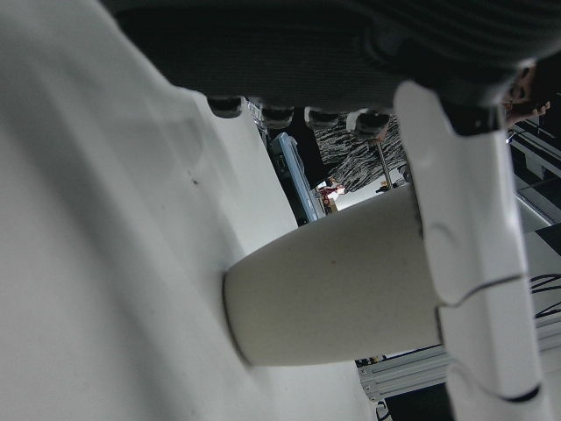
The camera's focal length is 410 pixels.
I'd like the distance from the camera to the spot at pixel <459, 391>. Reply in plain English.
The camera sees the spot at pixel <459, 391> at a depth of 11.0 centimeters.
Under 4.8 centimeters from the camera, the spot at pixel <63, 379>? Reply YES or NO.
NO
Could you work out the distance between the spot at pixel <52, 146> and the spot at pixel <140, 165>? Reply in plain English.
The vector from the spot at pixel <52, 146> to the spot at pixel <140, 165> has a length of 4.9 centimeters.
